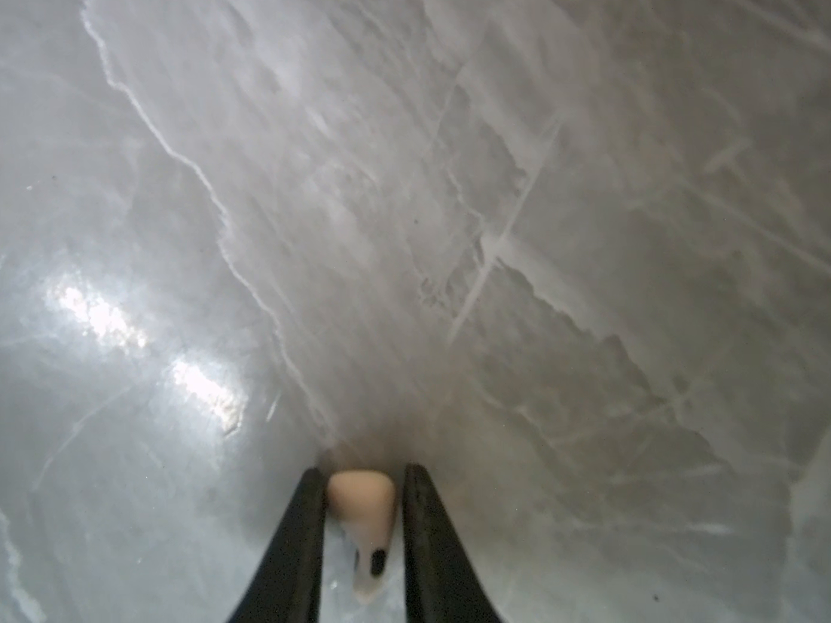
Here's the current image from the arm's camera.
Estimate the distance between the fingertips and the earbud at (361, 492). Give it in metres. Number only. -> 0.003
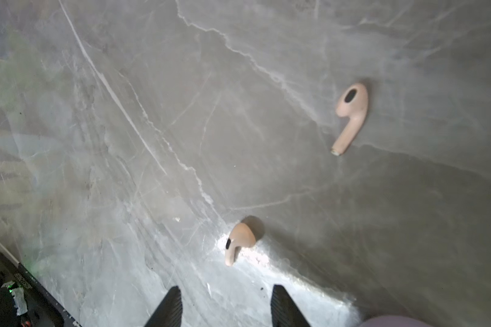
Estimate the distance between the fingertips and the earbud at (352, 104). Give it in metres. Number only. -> 0.104
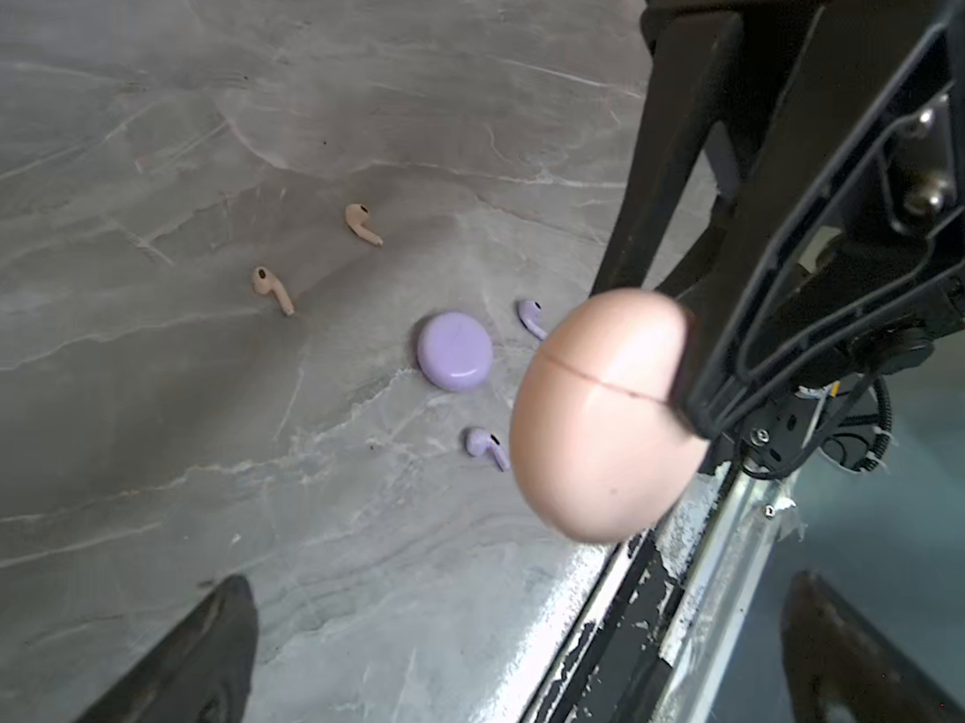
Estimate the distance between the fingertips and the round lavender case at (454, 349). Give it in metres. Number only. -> 0.283
